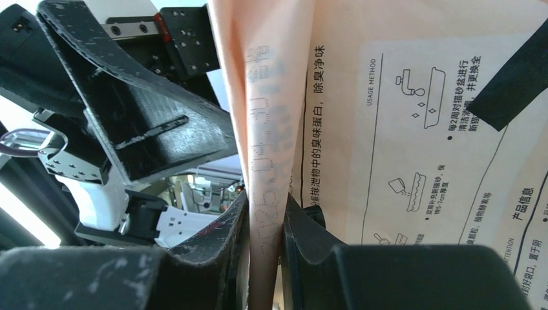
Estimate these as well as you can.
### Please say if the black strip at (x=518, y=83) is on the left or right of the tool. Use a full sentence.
The side of the gripper that the black strip at (x=518, y=83) is on is the right.

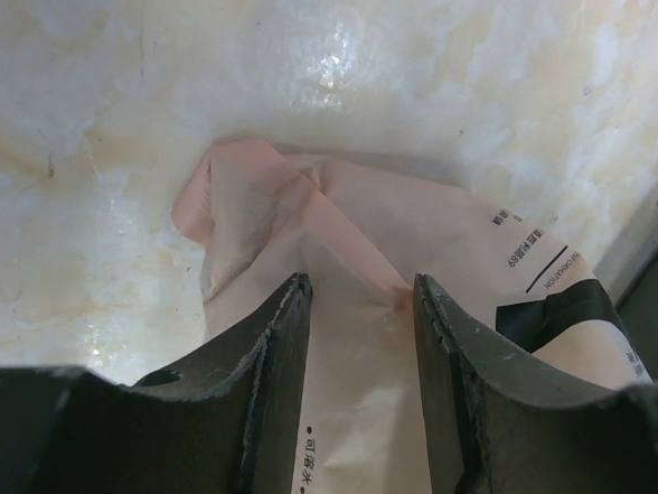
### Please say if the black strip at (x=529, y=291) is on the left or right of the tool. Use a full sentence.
The side of the gripper that the black strip at (x=529, y=291) is on is the right.

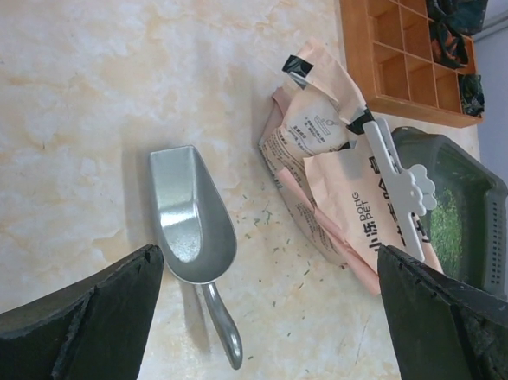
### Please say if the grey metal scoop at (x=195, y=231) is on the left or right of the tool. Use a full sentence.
The side of the gripper that the grey metal scoop at (x=195, y=231) is on is the left.

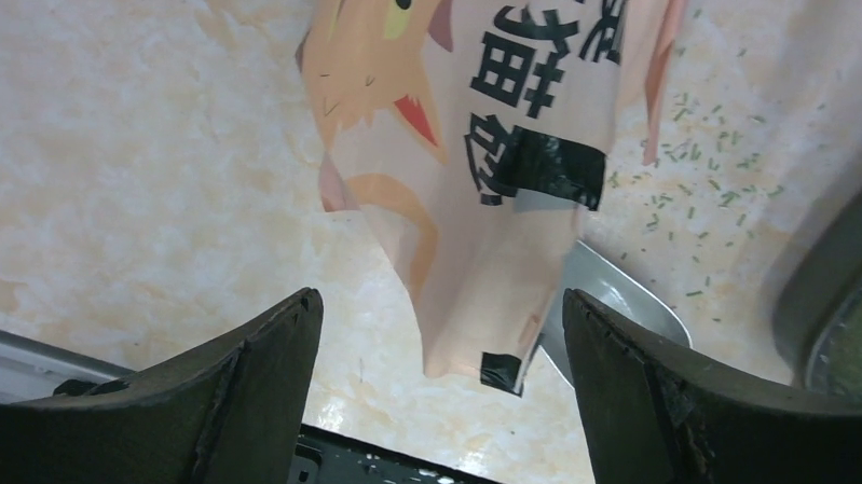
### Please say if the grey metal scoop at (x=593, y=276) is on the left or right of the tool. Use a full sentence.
The side of the gripper that the grey metal scoop at (x=593, y=276) is on is the right.

